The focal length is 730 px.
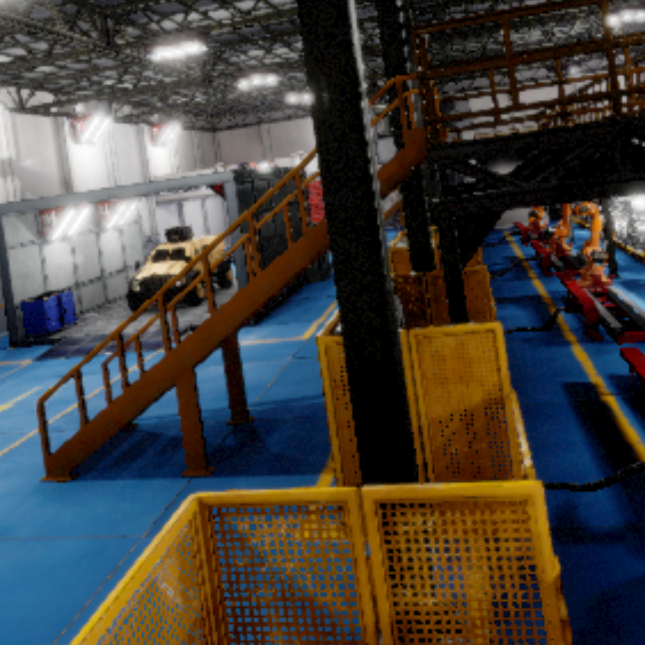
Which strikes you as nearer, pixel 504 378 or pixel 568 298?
pixel 504 378

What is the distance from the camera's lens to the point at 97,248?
27.9 meters

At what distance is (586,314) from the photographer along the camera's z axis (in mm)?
15707

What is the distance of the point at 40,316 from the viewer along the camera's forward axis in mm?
22618

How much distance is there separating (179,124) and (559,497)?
34567 mm

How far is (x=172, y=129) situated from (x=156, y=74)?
34.8ft

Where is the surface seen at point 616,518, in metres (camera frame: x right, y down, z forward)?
(3.08, 1.95, 8.51)

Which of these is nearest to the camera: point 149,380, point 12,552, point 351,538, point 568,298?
point 351,538

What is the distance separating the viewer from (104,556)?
9011 millimetres

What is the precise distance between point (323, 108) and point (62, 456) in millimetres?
7770

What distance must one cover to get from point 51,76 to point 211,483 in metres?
21.1

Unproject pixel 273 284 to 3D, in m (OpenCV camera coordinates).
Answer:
(-0.71, -0.60, 10.25)

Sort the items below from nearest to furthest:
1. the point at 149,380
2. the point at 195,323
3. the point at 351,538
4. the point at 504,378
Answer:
the point at 351,538 → the point at 504,378 → the point at 149,380 → the point at 195,323

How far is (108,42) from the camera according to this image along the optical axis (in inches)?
698

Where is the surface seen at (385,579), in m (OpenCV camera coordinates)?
(0.33, 1.38, 4.49)

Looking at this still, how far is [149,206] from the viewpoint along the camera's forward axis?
123 ft

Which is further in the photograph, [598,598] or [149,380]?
[149,380]

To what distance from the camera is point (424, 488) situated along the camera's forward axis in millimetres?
4308

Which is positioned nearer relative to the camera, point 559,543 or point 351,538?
point 351,538

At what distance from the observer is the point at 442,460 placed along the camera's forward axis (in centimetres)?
840

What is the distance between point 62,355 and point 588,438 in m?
14.8

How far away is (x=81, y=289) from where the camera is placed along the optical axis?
26.7 m

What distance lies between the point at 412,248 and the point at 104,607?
1107 centimetres
